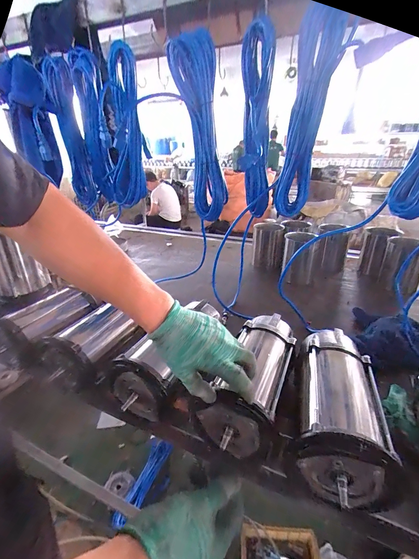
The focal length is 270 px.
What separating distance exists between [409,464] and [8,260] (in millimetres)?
928

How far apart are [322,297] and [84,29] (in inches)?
39.89

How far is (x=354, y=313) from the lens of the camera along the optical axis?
78.9cm

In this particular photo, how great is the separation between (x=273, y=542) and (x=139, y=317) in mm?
1041

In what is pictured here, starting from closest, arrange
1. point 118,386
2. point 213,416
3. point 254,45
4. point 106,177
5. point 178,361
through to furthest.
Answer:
point 178,361 < point 213,416 < point 118,386 < point 254,45 < point 106,177

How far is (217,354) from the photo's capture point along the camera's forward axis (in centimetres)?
36.1

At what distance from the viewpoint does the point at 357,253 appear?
1215 mm

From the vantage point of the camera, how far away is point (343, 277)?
102.8 cm

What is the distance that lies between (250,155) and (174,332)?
423 mm

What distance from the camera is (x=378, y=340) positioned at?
2.026 feet

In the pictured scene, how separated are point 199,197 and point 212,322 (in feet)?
1.285

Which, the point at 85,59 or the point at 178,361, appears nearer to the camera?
the point at 178,361

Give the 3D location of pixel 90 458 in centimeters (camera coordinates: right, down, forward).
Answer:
(-53.2, 79.7, 120.5)

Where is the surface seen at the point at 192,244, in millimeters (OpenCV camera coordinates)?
(-92, -188, 1451)

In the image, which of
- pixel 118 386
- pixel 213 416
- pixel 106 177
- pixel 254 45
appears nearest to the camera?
pixel 213 416

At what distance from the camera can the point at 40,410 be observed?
1256 millimetres

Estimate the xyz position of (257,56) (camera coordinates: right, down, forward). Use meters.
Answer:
(0.097, -0.445, 0.540)

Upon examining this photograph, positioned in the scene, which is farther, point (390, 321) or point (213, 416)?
point (390, 321)

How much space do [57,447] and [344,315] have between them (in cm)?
130.3

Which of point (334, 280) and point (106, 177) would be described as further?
point (334, 280)

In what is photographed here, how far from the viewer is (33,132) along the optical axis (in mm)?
813

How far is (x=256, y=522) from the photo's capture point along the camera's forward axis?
95.4 cm

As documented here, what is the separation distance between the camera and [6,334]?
1.878 ft
